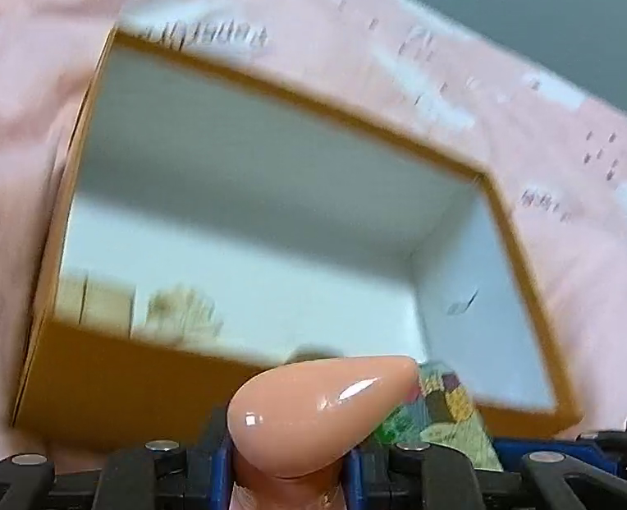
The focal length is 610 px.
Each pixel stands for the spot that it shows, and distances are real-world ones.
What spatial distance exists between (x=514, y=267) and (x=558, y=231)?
139 millimetres

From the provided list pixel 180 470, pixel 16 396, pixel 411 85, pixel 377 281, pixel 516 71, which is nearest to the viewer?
pixel 180 470

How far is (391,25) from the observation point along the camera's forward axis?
1.01 metres

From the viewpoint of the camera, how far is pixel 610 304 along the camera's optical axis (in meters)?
0.44

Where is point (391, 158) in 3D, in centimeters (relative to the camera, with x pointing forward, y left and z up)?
(43.9, -5.6, 7.0)

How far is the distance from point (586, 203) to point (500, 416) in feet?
2.25

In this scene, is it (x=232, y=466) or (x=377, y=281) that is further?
(x=377, y=281)

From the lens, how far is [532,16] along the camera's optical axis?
215.4 centimetres

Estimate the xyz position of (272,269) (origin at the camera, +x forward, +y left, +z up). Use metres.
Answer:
(0.440, 0.030, -0.011)

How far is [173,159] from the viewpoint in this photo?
0.41m

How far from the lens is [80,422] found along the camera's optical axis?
0.26 metres

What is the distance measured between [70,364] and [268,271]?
22.7 cm

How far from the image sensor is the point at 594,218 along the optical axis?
84.5 cm

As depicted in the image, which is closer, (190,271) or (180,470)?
(180,470)

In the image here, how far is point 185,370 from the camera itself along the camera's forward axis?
23.3 centimetres

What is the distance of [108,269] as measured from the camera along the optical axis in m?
0.36

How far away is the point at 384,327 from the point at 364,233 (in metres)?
0.08

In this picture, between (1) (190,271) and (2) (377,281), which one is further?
(2) (377,281)

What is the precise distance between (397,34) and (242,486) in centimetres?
94.3

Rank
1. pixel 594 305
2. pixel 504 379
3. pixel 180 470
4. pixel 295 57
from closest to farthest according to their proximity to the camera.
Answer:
pixel 180 470, pixel 504 379, pixel 594 305, pixel 295 57

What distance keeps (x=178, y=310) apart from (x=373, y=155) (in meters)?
0.19

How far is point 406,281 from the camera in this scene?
0.51 m

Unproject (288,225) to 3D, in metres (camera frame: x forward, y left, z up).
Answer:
(0.476, 0.019, 0.023)
